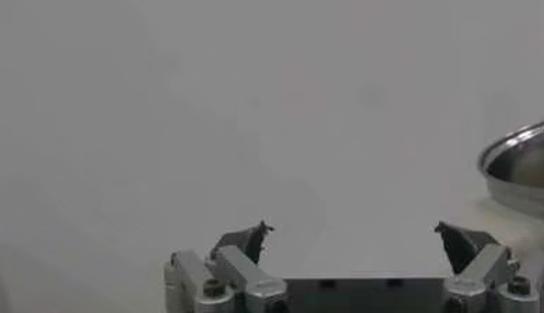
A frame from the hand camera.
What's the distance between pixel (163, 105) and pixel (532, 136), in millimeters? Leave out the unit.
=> 453
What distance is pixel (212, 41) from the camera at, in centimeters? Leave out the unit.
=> 61.6
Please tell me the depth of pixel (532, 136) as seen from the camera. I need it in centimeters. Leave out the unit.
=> 42.5
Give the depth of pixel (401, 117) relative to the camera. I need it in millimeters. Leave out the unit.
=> 625
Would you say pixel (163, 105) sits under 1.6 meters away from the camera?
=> yes
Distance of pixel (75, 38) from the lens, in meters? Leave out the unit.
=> 0.621
